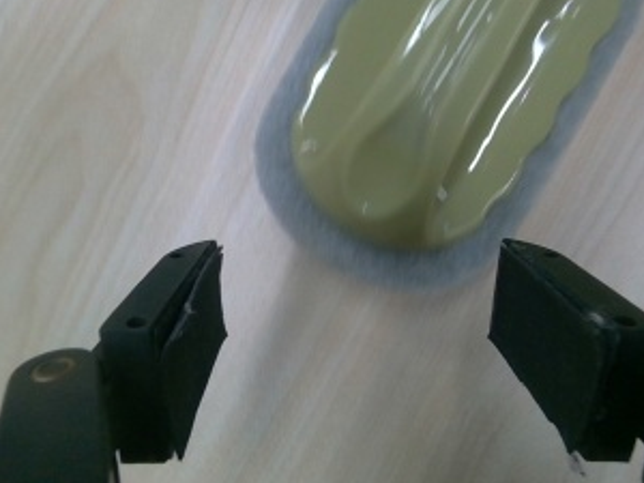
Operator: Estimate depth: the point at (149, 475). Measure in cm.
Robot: 15.6
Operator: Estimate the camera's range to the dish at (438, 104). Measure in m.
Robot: 0.104
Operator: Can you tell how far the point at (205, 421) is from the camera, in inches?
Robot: 6.1
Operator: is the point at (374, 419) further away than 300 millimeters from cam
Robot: No
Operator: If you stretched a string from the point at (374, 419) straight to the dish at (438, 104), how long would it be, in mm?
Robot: 104
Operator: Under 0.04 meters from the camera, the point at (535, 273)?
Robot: No
